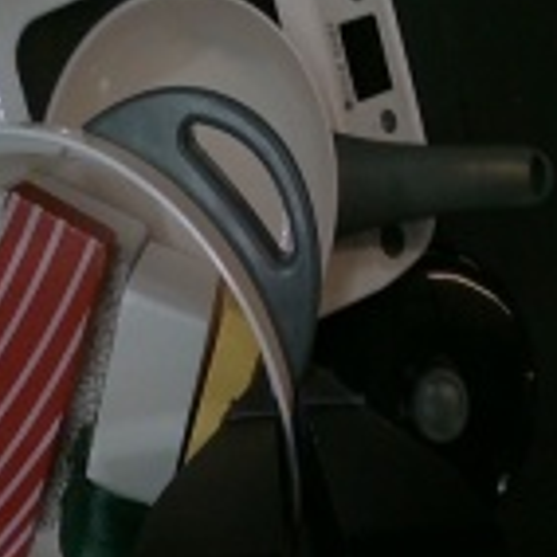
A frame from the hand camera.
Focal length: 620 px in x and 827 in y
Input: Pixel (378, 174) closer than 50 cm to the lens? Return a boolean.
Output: true
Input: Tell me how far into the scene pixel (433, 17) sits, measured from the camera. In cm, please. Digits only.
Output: 30.8
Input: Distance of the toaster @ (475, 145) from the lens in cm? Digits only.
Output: not found
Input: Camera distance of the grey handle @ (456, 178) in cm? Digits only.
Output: 25.3
